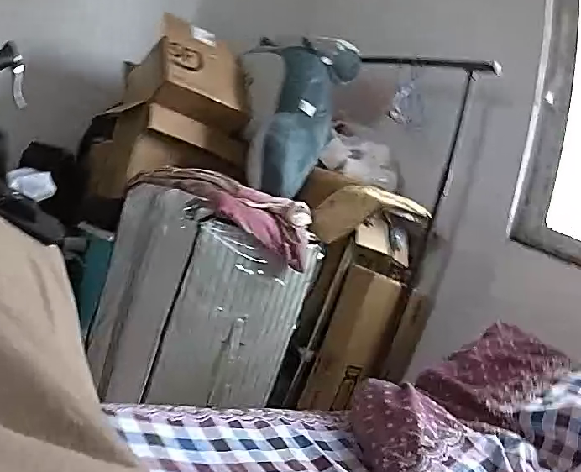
**How distant is the surface at [169, 101] from the surface at [384, 374] in cm? Number only.**
96

**Which one is closer up, the surface at [477, 270] or the surface at [120, 53]?**
surface at [477, 270]

**quick q: the surface at [311, 256] farther from cam than the surface at [452, 285]? (yes/no)**
No.

**Find the depth of the surface at [384, 374]. [cm] Number only.**
141

**What is the distance between the surface at [477, 270] and the surface at [413, 62], measured point to point in cm? Number only.**
64

**Depth of the surface at [413, 62] from the viewer in cm? Number only.**
153

**how far between the surface at [452, 285] and the surface at [120, 53]
[cm] Number only.**
131

